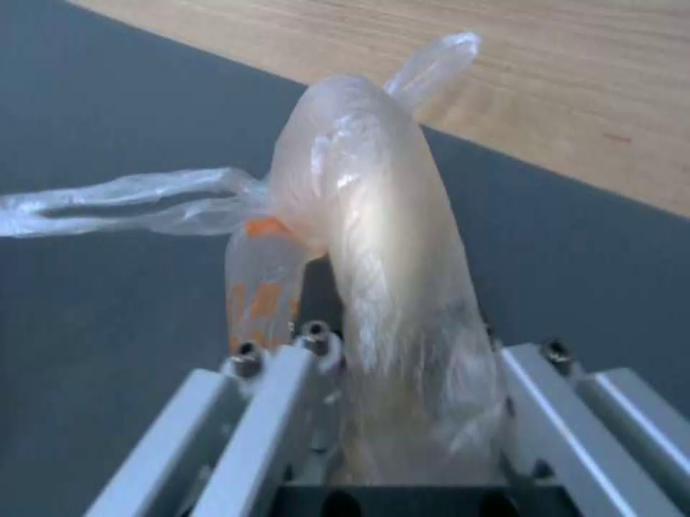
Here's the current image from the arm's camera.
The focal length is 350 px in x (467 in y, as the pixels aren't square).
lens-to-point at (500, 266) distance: 13.2 centimeters
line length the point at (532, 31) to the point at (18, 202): 29.0 centimeters
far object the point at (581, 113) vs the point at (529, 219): the point at (581, 113)
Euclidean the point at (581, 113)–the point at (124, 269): 22.0 centimeters
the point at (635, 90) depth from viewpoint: 17.7 centimeters
